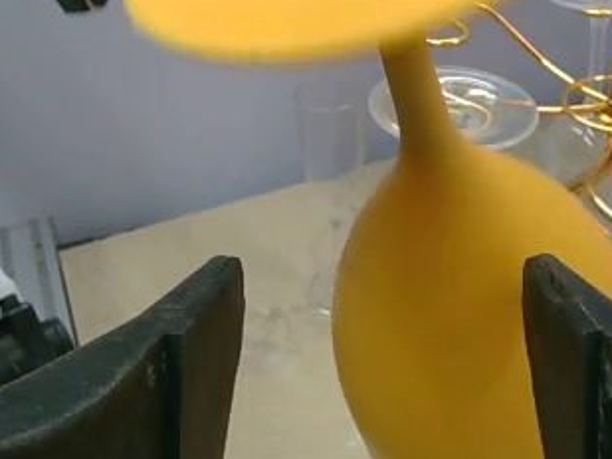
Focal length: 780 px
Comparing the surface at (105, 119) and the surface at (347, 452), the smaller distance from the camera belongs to the surface at (347, 452).
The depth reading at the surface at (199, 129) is 844 millimetres.
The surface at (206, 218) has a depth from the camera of 840 millimetres.
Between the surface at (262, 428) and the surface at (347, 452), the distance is 71 millimetres.
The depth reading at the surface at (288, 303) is 730 millimetres.
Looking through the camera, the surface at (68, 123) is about 794 millimetres away.
